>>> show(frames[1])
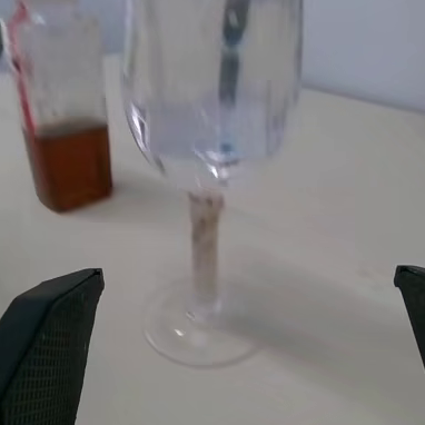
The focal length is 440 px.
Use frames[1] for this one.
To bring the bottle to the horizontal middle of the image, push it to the right.
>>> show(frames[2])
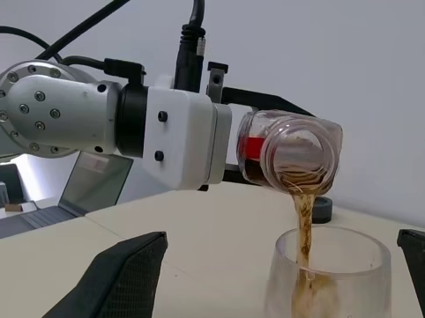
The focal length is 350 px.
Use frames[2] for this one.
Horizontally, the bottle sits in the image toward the right.
